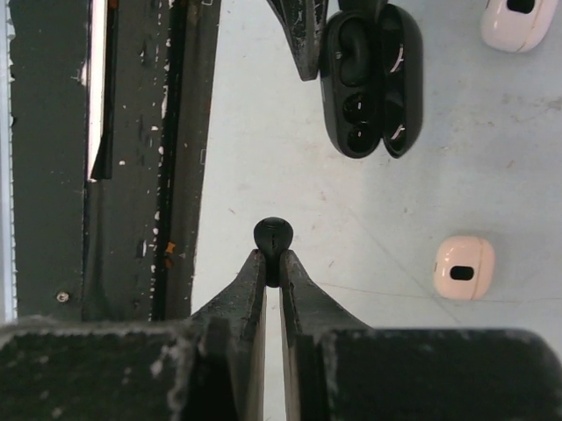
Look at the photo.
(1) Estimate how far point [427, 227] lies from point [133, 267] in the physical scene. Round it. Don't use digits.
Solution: ten inches
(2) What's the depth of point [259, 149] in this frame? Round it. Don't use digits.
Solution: twelve inches
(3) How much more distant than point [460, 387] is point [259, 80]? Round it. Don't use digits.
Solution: ten inches
